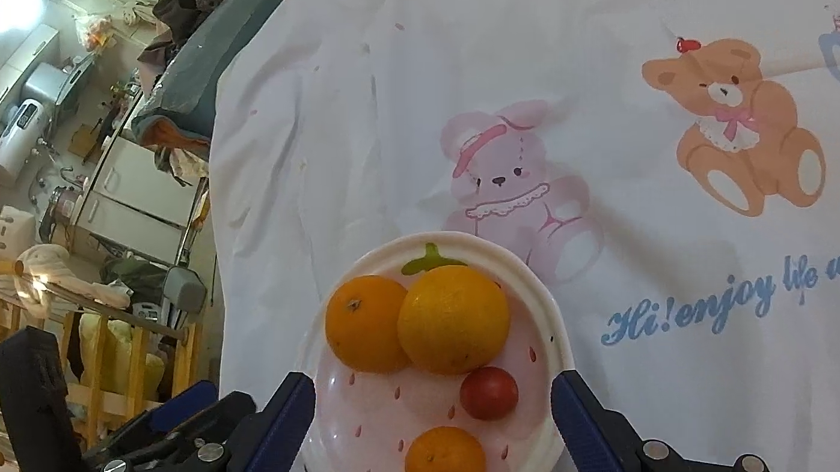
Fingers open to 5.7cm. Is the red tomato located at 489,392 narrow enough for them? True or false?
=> true
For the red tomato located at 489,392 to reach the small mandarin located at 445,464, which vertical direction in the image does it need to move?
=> down
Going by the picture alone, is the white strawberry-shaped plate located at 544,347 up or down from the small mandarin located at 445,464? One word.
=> up
